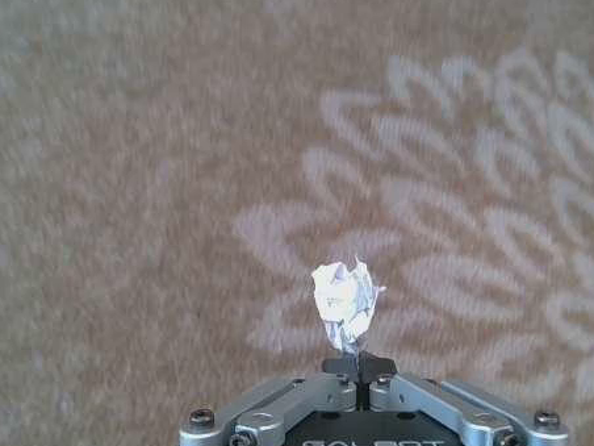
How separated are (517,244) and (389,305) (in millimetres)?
90

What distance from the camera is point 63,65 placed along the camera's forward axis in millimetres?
295

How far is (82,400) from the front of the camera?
21.2cm

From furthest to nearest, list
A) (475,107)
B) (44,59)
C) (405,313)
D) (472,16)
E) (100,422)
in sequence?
1. (472,16)
2. (475,107)
3. (44,59)
4. (405,313)
5. (100,422)

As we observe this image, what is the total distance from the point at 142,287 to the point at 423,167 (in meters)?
0.17

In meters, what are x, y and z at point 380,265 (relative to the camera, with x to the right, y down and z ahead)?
(0.044, 0.022, 0.267)

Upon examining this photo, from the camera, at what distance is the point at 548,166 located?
32.0 centimetres

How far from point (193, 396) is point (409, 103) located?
21.7 centimetres

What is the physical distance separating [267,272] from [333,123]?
0.11m

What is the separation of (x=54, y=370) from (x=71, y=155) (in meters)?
0.11

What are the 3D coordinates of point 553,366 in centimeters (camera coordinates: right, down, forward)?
(13.2, 7.4, 25.3)

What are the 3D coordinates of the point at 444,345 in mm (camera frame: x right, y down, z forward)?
(74, 61, 249)

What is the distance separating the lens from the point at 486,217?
11.51 inches

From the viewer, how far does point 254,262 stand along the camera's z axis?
256 mm

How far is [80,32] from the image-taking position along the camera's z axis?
30.8 cm

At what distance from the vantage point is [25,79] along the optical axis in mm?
286

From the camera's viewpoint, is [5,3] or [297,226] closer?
[297,226]

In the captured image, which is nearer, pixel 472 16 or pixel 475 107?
pixel 475 107

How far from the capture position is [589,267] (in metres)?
0.29

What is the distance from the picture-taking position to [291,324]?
243 millimetres

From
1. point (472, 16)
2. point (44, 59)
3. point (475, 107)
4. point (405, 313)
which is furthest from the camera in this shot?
point (472, 16)

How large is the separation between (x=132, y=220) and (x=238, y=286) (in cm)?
6.2

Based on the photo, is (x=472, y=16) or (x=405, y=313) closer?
(x=405, y=313)
